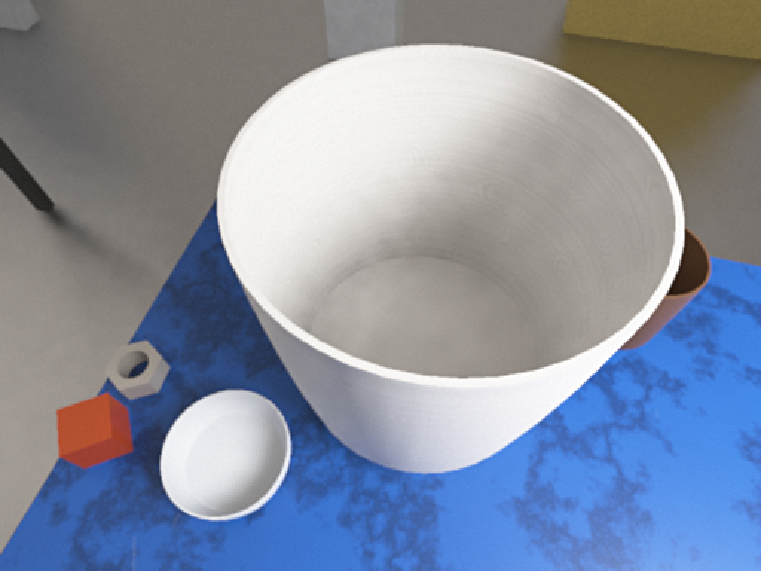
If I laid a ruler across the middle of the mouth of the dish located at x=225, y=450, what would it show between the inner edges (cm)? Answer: 8.7
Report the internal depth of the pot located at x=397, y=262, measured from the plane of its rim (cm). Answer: 20.3
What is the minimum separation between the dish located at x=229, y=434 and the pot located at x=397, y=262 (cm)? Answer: 2.1
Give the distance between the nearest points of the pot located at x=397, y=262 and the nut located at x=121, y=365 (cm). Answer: 10.8
